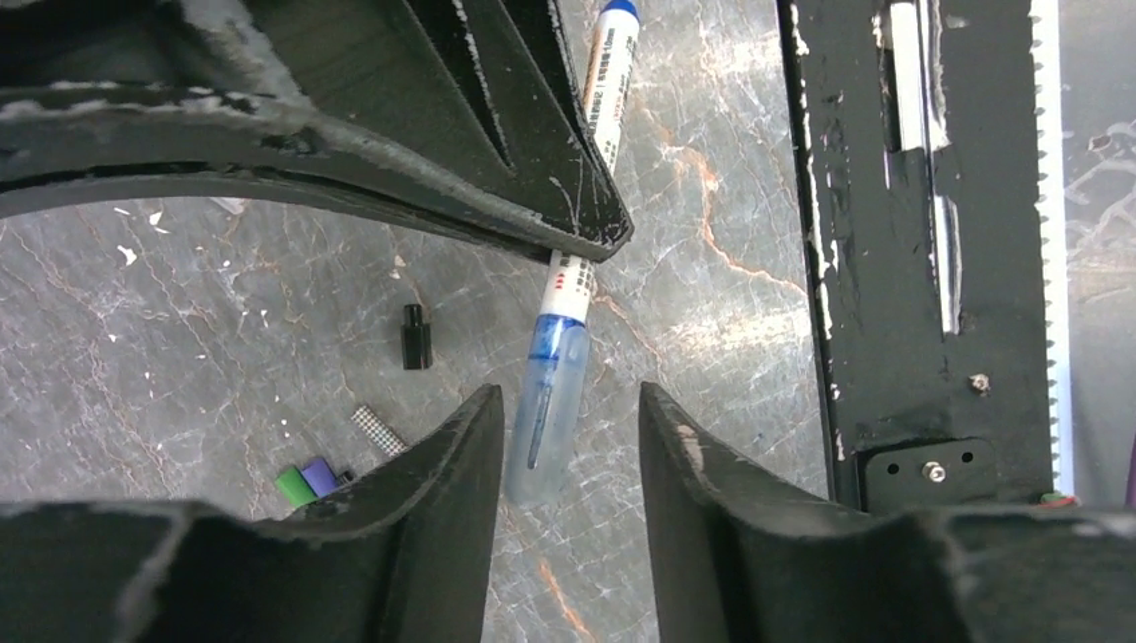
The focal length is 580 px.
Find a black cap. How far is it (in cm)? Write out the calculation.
Pixel: (417, 336)
Opposite edges: (414, 304), (417, 368)
Apparent size = √((417 − 414)² + (368 − 304)²) = 64 px
Real size ≈ 3.3 cm
Depth = focal length × real size / apparent size = 580 × 3.3 / 64 = 29.9 cm
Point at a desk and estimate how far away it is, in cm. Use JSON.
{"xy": [202, 336], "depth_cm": 30.8}
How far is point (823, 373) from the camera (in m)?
0.313
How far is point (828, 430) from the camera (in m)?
0.316
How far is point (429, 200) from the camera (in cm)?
10.5
